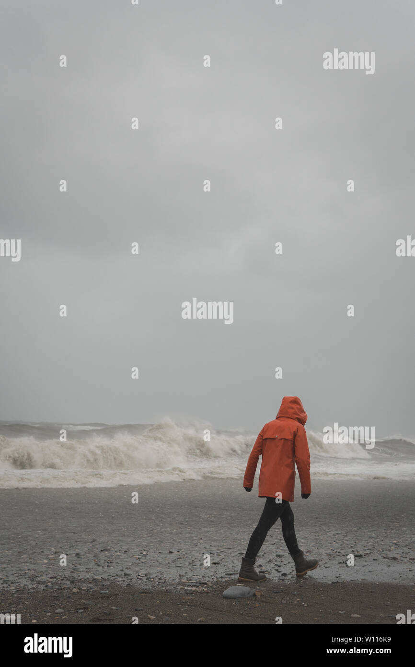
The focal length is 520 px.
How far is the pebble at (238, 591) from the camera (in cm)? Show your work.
Edges: (222, 592), (255, 592)
Physical size ≈ 33.3 cm
Size in pixels = 255 − 222 = 33 px
Depth = focal length × physical size ÷ size in pixels = 520 × 33.3 ÷ 33 = 524.7 cm
